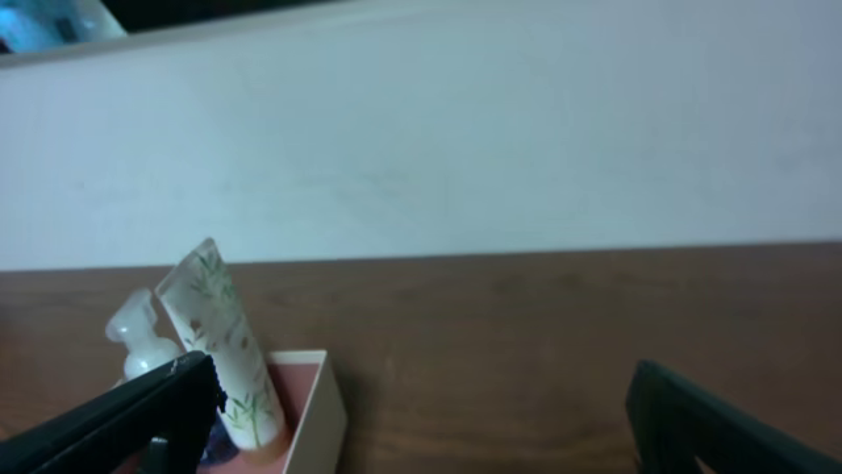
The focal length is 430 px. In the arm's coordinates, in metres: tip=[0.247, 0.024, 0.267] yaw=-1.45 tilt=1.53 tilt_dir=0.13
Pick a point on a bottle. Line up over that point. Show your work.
Bottle: pixel (153, 349)
Going straight down, the gripper lands: below the picture
Error right in the picture ~ -0.244 m
Error up in the picture ~ 0.199 m
Picture right, in the arm's axes = (cos(yaw), sin(yaw)) = (cos(-1.45), sin(-1.45)) = (0.121, -0.993)
Picture up, in the arm's axes = (-sin(yaw), cos(yaw)) = (0.993, 0.121)
Move = error right * picture right + error up * picture up = -0.244 * (0.121, -0.993) + 0.199 * (0.993, 0.121) = (0.168, 0.266) m
New position = tip + move = (0.247, 0.024) + (0.168, 0.266) = (0.415, 0.290) m
Distance to move = sqrt(0.168**2 + 0.266**2) = 0.315 m
Lined up before the move (within 0.02 m)? 0.315 >= 0.02, so no
